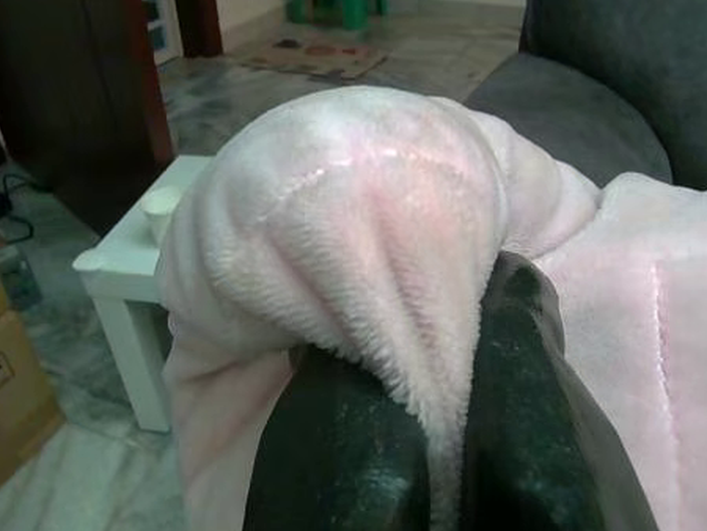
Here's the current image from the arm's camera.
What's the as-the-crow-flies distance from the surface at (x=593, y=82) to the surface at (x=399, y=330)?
~88.2 centimeters
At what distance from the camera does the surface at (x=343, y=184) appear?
~6.4 centimeters
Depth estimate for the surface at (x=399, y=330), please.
~6.1 centimeters
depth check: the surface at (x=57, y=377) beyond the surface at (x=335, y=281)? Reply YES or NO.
YES
